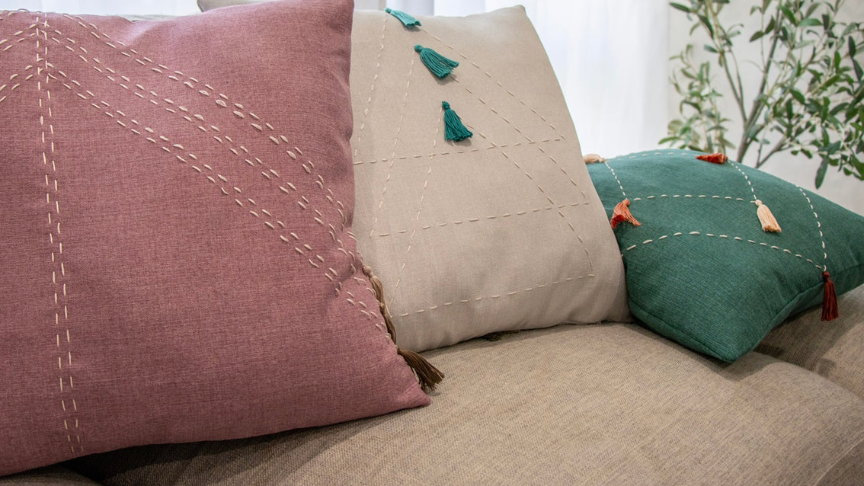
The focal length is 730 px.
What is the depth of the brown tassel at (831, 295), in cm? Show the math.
Endpoints: (828, 271), (828, 321)
Actual size ≈ 6.8 cm
Size in pixels = 321 - 271 = 50 px
Distance = focal length × actual size / size in pixels = 730 × 6.8 / 50 = 99.3 cm
